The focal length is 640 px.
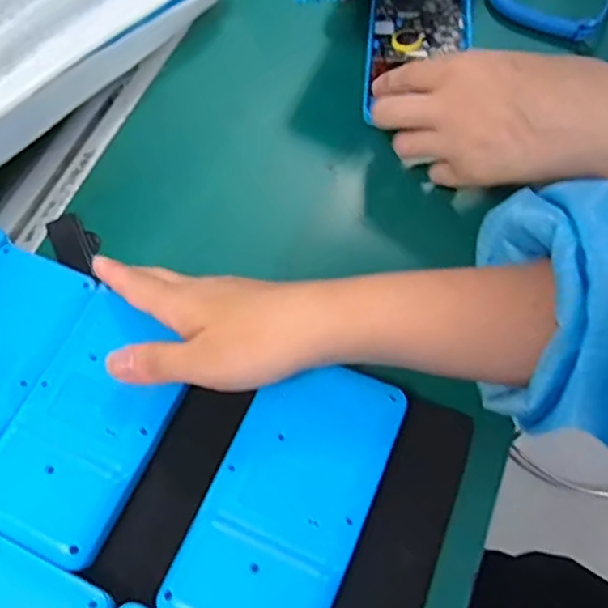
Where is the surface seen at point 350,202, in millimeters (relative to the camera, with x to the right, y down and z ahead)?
(29, -64, 410)

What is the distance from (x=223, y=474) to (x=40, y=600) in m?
0.096

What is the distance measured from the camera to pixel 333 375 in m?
0.320

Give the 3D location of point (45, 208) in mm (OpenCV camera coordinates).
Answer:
(-169, -63, 408)

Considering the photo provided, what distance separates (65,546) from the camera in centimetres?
28.3

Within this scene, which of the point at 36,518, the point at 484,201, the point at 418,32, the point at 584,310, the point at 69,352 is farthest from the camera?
the point at 418,32

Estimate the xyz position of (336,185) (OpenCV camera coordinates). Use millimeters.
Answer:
(21, -77, 417)

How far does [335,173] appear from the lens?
1.377ft

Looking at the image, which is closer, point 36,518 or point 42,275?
point 36,518

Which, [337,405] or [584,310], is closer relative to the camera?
[584,310]

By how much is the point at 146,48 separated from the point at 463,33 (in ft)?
0.734

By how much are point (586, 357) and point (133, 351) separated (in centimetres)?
19.8

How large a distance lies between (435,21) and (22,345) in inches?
14.03

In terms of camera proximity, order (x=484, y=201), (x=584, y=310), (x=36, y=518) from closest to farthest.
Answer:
(x=584, y=310) < (x=36, y=518) < (x=484, y=201)

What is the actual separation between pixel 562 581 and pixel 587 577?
19 millimetres

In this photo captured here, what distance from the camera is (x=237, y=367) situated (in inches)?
11.30

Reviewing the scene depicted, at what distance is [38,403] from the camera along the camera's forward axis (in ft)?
1.038

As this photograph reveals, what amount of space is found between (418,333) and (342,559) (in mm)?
104

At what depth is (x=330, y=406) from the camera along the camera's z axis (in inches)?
12.35

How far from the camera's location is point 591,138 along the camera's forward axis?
32.3cm

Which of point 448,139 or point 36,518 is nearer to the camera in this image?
point 36,518

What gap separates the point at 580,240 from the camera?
0.259 metres

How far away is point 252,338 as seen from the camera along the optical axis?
0.286m
